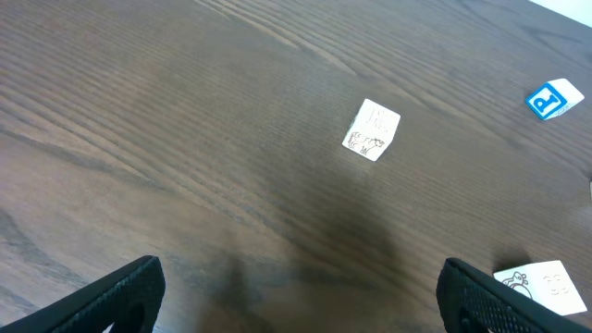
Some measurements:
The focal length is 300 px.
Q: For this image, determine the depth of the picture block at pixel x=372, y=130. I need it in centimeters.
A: 21.7 cm
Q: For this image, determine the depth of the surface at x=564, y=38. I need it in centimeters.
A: 43.3 cm
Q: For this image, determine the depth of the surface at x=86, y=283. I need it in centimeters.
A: 15.7 cm
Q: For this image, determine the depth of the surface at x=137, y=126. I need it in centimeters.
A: 21.0 cm
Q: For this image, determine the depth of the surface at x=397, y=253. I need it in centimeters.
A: 20.5 cm
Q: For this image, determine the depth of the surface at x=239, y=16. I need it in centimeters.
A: 29.5 cm
